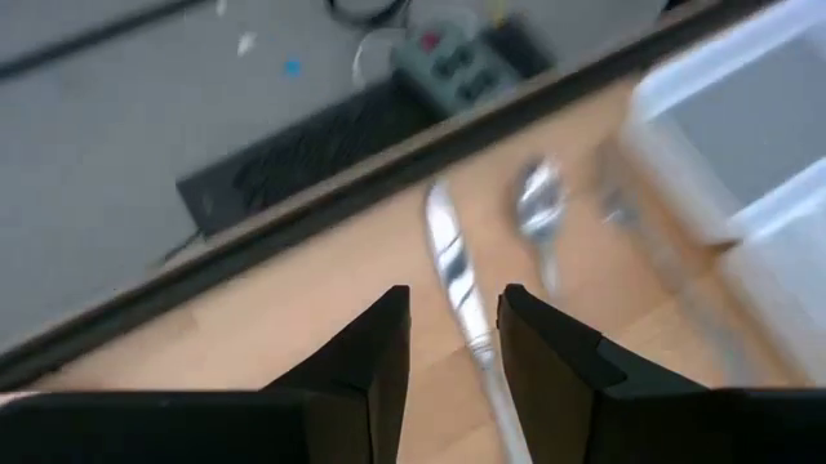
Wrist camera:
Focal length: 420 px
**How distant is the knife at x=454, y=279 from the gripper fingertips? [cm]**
17.0

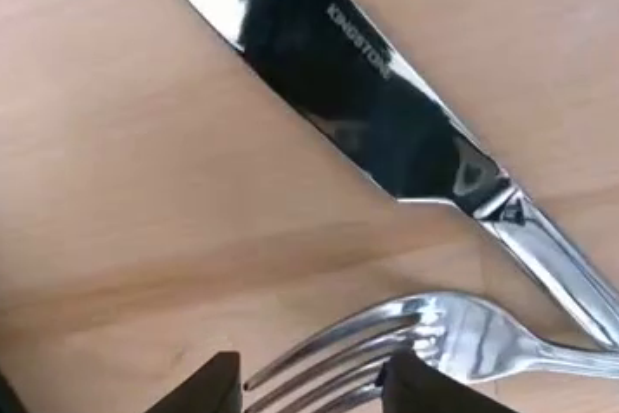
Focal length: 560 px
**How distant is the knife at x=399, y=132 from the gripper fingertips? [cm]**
5.1

